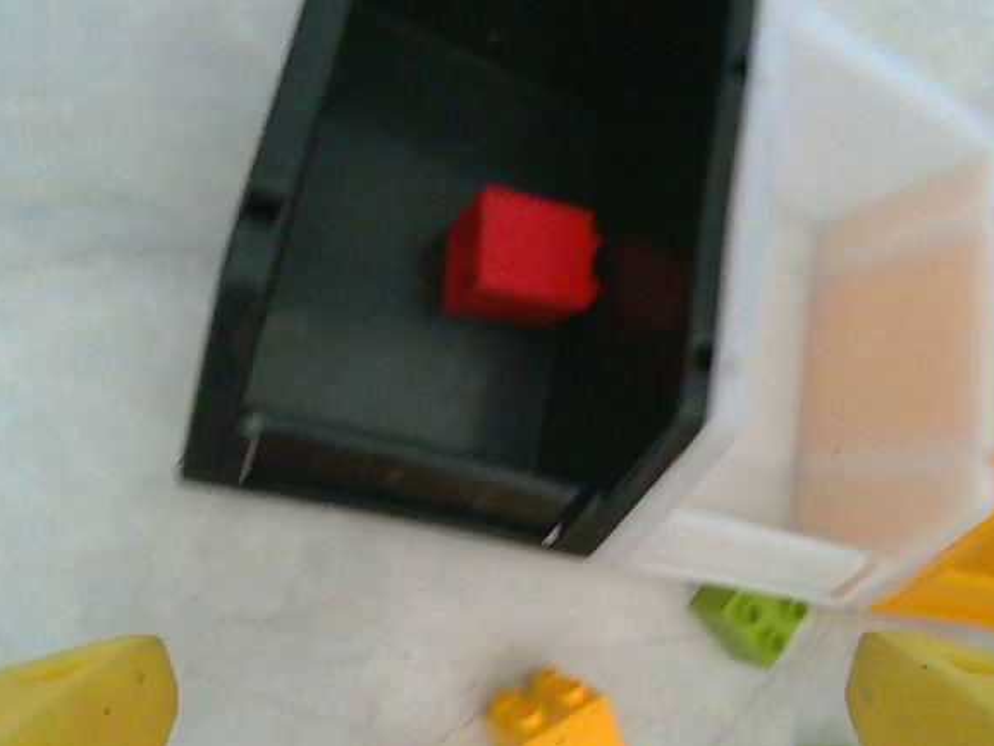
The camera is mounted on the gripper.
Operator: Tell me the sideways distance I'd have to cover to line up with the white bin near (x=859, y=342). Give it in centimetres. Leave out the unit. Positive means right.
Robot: 14.4
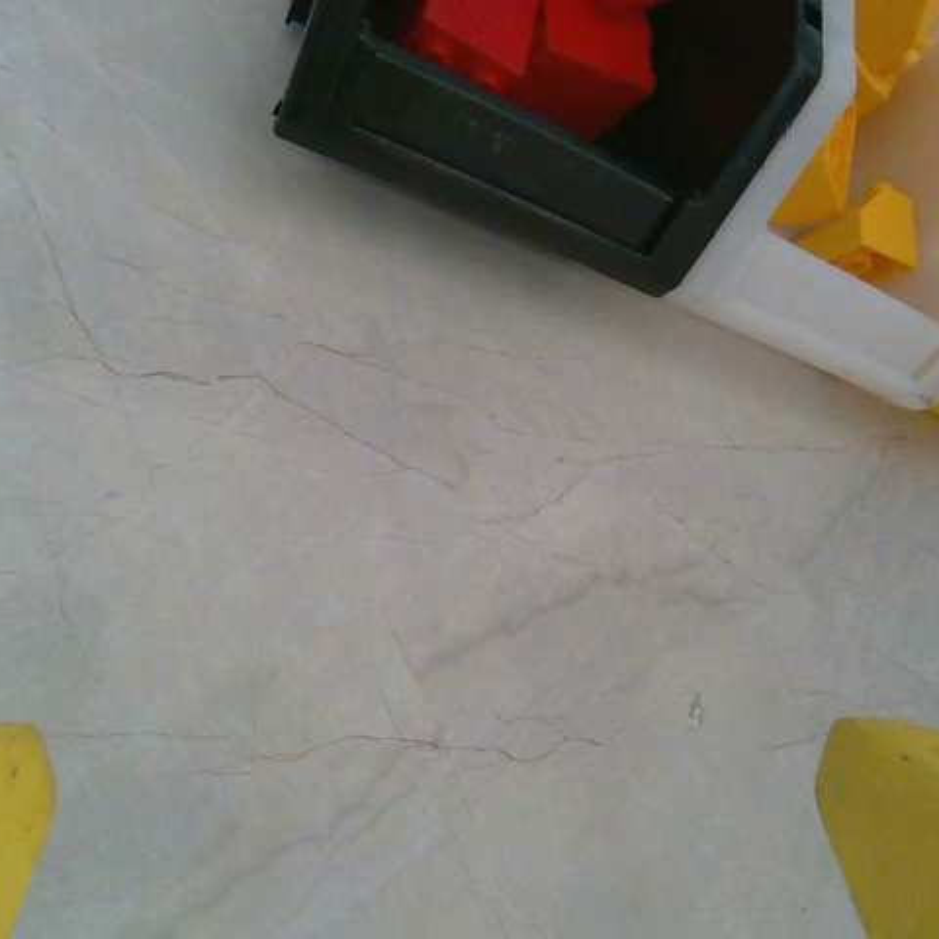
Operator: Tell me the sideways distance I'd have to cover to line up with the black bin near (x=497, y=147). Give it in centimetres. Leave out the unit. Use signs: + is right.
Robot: 1.7
